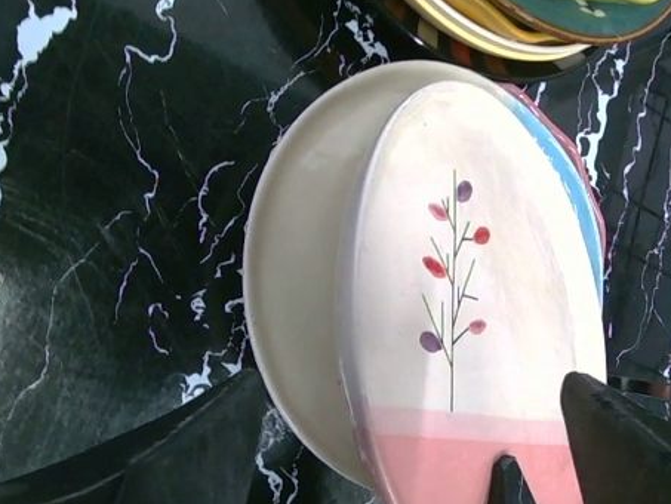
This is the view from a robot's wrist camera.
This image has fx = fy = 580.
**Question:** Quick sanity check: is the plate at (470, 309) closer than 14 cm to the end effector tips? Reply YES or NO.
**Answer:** YES

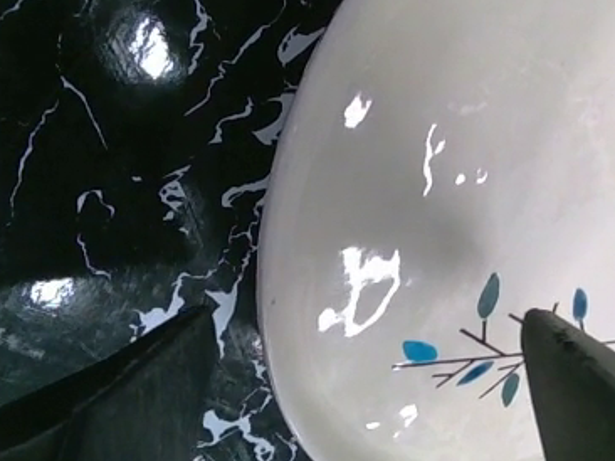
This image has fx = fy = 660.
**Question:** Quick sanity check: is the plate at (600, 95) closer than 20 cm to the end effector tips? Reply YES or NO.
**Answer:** YES

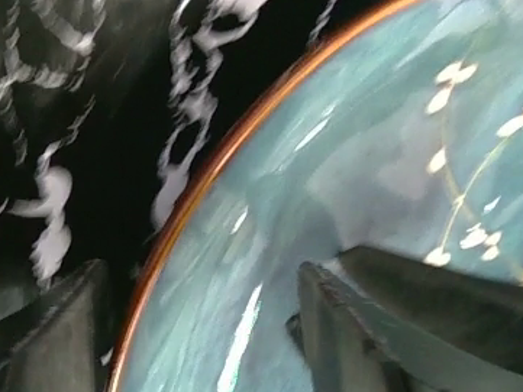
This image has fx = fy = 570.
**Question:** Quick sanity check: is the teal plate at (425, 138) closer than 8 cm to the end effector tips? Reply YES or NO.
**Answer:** NO

